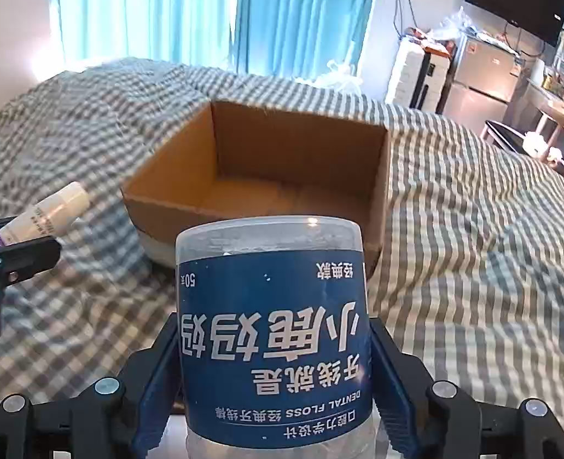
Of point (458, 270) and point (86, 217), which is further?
point (458, 270)

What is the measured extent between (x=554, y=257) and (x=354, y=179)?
0.984 ft

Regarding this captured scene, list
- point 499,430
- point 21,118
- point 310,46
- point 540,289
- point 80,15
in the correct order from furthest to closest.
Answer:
point 310,46 > point 80,15 > point 21,118 > point 540,289 > point 499,430

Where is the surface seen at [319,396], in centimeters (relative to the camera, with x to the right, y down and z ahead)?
(0.9, 4.1, 7.6)

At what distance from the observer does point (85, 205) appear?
17.5cm

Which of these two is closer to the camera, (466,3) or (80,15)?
(80,15)

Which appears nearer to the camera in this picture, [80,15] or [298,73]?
[80,15]

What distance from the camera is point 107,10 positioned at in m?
0.955

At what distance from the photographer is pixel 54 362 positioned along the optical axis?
0.640 ft

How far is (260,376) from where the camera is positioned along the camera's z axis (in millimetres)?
74

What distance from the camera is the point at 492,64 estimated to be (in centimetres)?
148.5

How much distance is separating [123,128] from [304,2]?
2.064 meters

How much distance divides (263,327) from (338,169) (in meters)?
0.353

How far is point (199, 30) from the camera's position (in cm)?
164.5

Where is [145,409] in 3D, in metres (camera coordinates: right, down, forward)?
(-0.032, 0.042, 0.066)

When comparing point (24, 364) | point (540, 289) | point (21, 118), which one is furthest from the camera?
point (21, 118)

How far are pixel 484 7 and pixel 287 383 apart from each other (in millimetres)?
2371

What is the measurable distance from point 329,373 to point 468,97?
2.087 meters

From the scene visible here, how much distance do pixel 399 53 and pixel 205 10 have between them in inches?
46.12

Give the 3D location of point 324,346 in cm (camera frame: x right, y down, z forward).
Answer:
(1.0, 2.9, 7.9)

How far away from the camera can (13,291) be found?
214 millimetres

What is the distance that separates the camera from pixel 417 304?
29.5cm

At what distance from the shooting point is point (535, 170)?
0.569 metres
